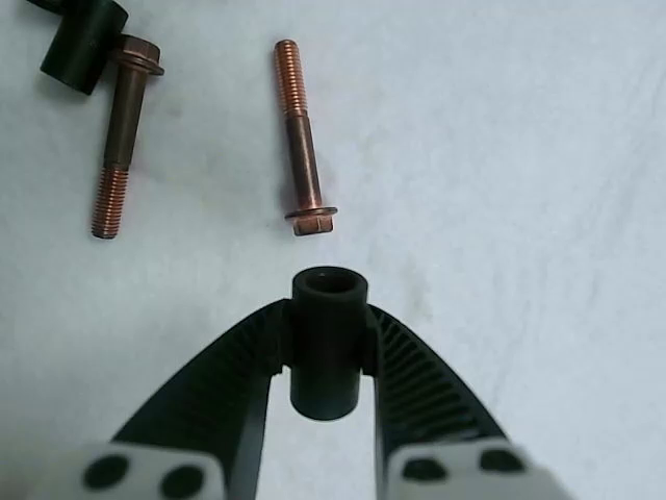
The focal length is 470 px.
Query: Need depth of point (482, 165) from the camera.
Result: Somewhere near 195 millimetres.
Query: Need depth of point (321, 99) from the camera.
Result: Somewhere near 188 millimetres.
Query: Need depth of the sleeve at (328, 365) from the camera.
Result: Somewhere near 129 millimetres.
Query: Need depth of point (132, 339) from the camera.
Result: Somewhere near 190 millimetres.
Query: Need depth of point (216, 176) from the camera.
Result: Somewhere near 188 millimetres.
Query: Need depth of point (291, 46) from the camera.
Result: Somewhere near 179 millimetres.
